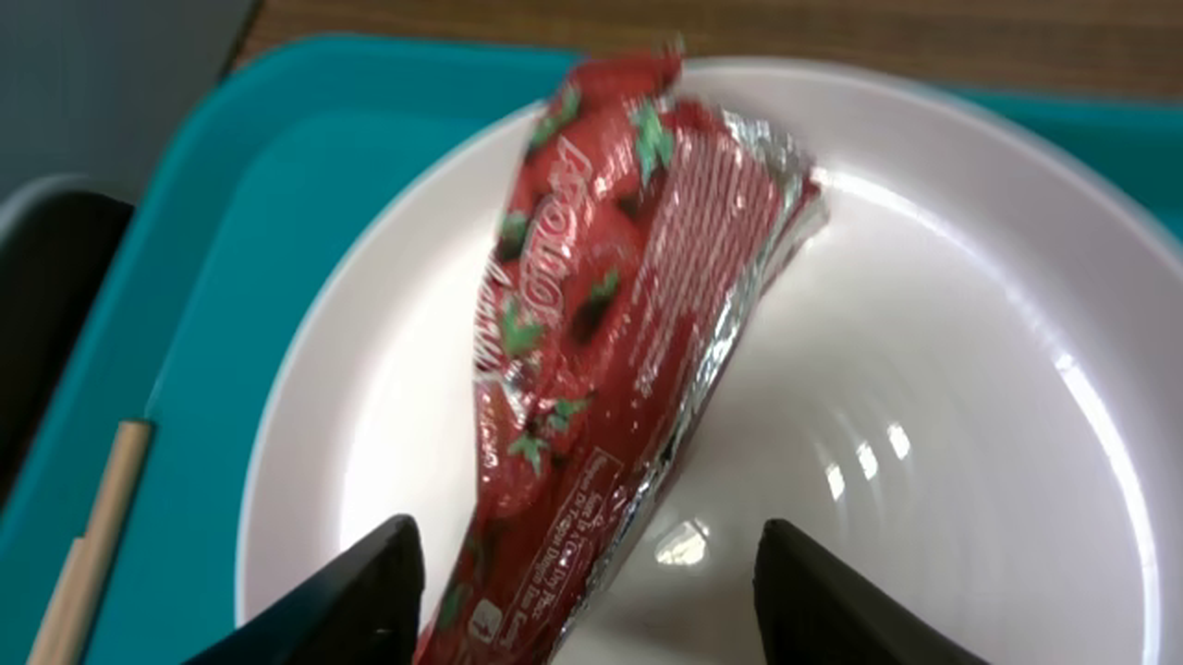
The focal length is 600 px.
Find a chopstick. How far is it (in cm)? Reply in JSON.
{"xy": [63, 634], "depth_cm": 15.4}
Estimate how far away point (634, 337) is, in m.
0.110
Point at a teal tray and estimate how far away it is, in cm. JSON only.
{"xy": [329, 122], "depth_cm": 18.0}
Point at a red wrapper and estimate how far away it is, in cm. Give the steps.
Position in the image: (662, 191)
Edge pixels: (478, 321), (687, 435)
Apparent size = √((687 - 478)² + (435 - 321)²) = 238 px
Physical size ≈ 4.7 cm
Depth = focal length · physical size / apparent size = 600 · 4.7 / 238 = 11.8 cm
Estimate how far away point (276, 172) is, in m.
0.181
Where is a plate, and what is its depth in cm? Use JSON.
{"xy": [943, 422], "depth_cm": 11.0}
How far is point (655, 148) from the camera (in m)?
0.109
